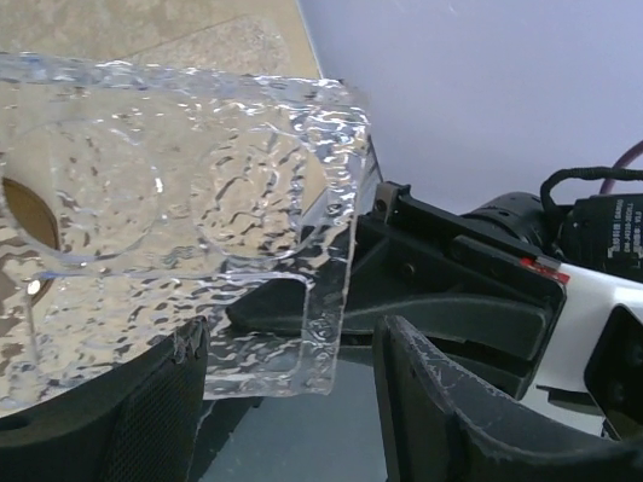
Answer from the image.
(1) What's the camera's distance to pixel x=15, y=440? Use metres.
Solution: 0.062 metres.
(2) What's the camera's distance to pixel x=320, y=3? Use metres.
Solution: 0.682 metres.
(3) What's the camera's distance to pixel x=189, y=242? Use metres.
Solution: 0.142 metres.
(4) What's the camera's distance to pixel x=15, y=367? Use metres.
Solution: 0.147 metres.
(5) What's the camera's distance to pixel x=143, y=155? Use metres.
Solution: 0.130 metres.
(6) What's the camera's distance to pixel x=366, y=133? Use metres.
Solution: 0.139 metres.
